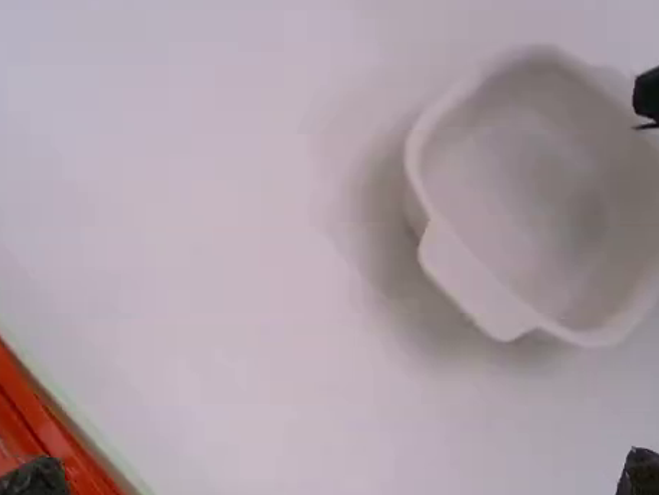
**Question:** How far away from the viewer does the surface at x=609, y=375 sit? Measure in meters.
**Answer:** 0.293

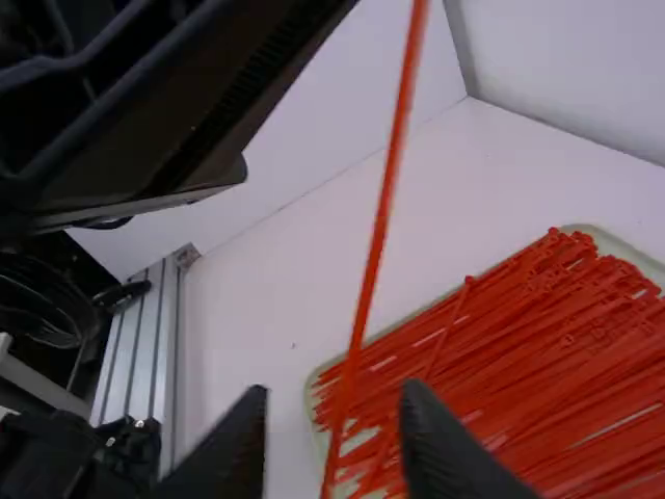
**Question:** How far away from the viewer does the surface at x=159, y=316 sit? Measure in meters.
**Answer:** 0.648

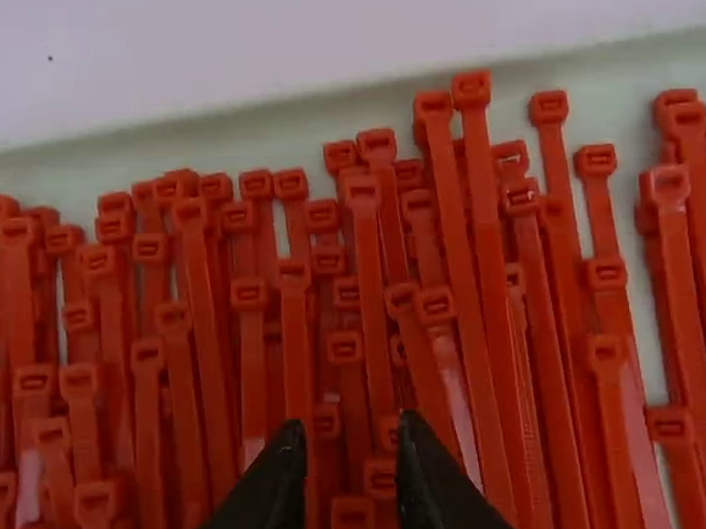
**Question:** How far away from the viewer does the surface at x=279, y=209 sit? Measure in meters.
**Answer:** 0.134

